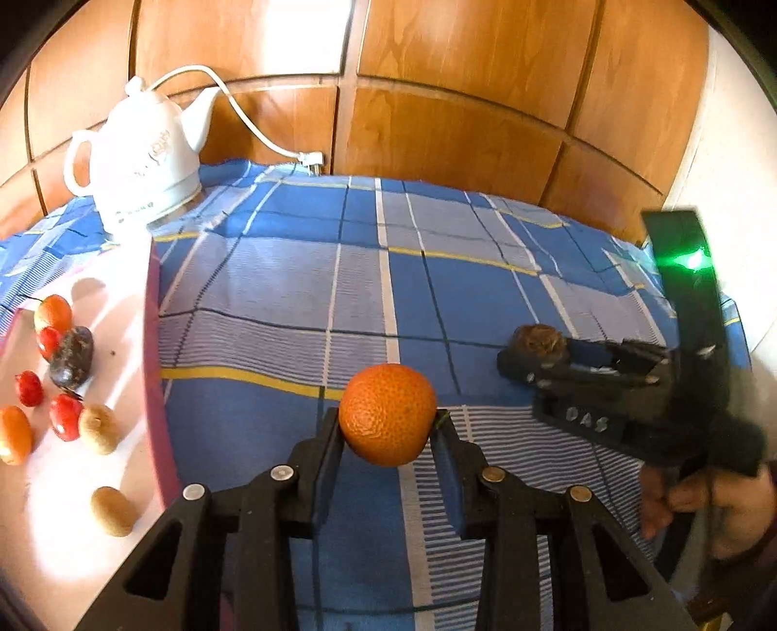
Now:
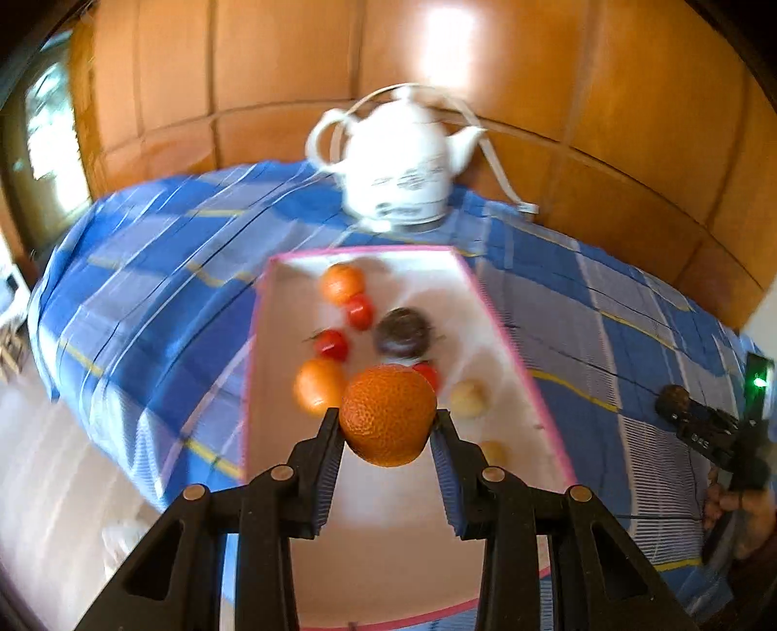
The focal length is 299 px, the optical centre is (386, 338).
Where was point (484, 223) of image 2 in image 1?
[247, 191]
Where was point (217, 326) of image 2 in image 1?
out of view
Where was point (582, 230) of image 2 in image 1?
[395, 166]
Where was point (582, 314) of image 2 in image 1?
[352, 260]
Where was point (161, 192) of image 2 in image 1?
out of view
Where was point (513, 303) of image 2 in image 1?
[224, 277]
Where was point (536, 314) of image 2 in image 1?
[257, 281]
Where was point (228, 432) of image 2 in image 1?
out of view
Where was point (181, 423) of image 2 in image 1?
out of view
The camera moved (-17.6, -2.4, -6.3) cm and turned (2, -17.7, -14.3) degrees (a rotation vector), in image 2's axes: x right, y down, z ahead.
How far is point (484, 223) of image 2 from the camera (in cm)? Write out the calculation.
Same point in image 1: (247, 191)
Lens distortion: too large to triangulate
Depth by eye ~ 42.5 cm
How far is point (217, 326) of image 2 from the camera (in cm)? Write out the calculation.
Same point in image 1: out of view, so can't triangulate
Depth by eye ~ 22.1 cm
